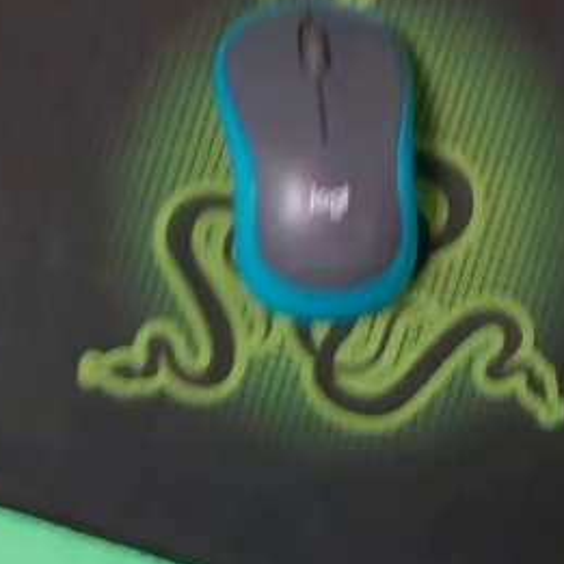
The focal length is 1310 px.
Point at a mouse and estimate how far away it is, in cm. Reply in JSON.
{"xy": [310, 76], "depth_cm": 38.1}
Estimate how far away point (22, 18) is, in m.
0.406
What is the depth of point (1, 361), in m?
0.407
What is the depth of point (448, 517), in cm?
42.2
